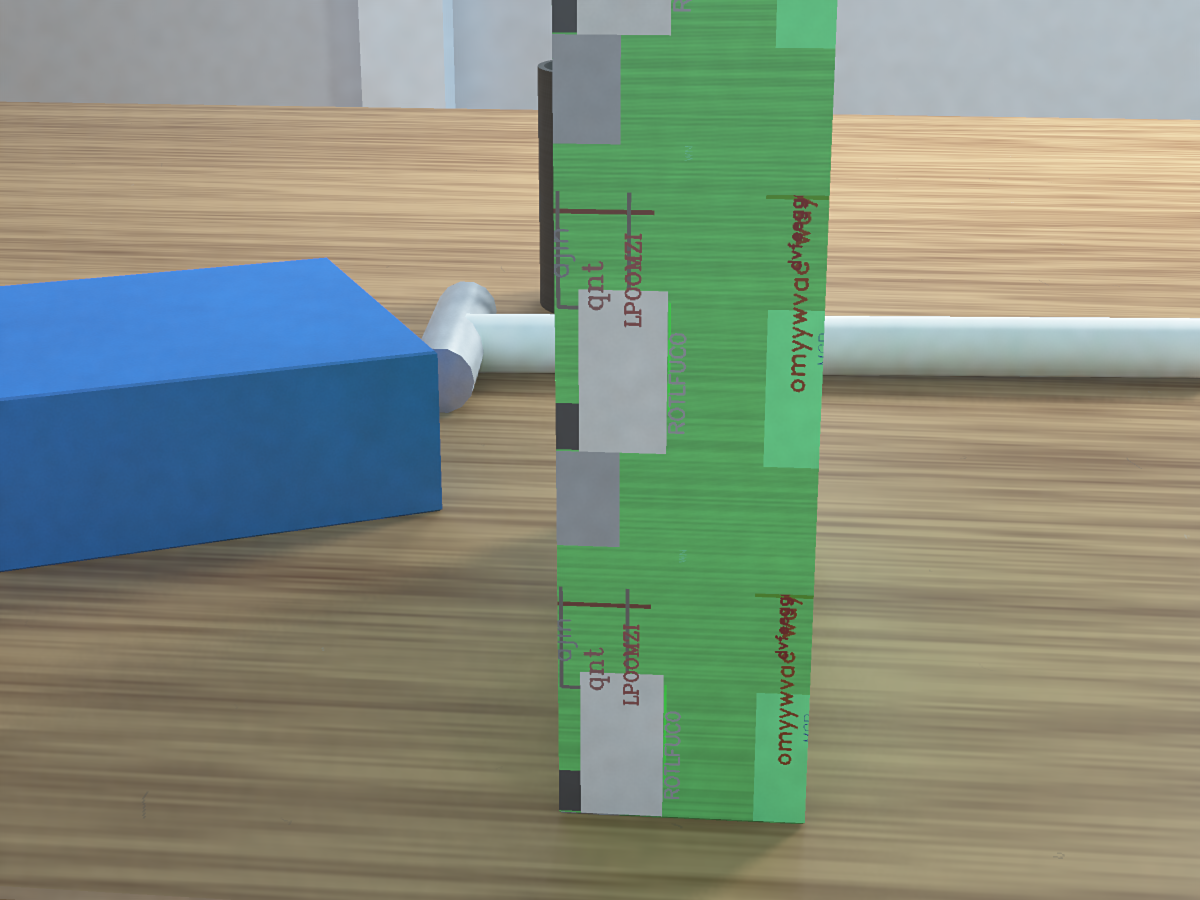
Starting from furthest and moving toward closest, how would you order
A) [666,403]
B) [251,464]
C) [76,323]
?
[76,323], [251,464], [666,403]

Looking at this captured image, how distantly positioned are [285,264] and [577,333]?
354 millimetres

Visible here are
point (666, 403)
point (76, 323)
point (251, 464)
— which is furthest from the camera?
point (76, 323)

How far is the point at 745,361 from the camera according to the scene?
15.76 inches

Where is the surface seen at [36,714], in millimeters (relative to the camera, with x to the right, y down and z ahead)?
(-149, 70, 490)

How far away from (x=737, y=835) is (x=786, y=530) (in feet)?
0.247

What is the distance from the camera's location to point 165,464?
1.938ft

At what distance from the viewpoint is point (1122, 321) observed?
0.770 meters

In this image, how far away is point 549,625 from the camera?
54.4 centimetres

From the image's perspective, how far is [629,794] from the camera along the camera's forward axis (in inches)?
17.22

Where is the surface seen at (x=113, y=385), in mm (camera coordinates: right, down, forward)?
(-152, -20, 578)

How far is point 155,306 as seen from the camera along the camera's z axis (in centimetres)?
67.0

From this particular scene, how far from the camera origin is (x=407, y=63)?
321.8 cm

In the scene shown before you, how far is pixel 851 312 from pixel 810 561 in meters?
0.483

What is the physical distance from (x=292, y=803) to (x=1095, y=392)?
434 millimetres

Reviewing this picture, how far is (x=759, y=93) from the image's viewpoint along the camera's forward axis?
0.382 metres

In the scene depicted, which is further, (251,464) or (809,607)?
(251,464)

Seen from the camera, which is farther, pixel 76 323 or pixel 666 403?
pixel 76 323

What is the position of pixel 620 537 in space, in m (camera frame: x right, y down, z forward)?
(0.005, 0.020, 0.416)

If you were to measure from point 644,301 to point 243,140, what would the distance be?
3.301 feet

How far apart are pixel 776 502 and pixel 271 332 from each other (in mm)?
277

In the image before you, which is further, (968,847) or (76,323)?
(76,323)

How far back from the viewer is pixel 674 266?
1.296 feet
